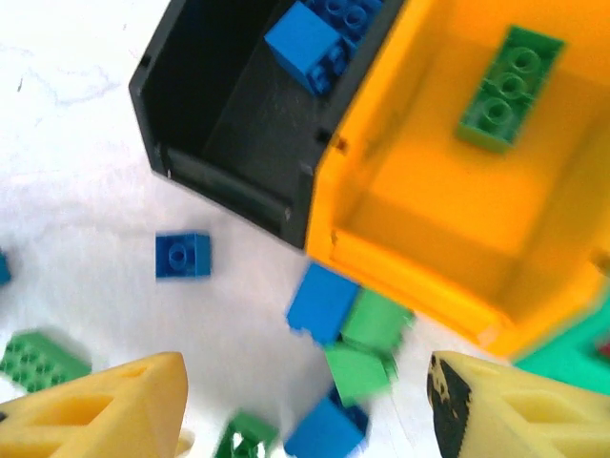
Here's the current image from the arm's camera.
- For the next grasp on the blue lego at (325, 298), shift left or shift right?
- right
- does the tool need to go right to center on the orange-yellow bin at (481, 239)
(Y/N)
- Y
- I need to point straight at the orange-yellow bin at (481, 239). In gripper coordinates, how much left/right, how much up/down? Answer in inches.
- 4.2 inches to the right, 1.2 inches down
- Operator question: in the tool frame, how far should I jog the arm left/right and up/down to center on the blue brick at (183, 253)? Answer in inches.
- 3.3 inches to the left, 2.2 inches down
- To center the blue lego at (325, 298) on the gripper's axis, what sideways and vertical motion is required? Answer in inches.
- 0.5 inches to the right, 2.2 inches down
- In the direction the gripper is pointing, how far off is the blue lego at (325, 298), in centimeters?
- 10.7 centimeters
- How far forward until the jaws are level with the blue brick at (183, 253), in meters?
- 0.155 meters
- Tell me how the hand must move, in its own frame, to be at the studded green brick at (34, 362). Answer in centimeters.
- 19.9 centimeters to the left, 13.7 centimeters down, 13.5 centimeters forward
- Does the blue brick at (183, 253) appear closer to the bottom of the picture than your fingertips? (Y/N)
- N
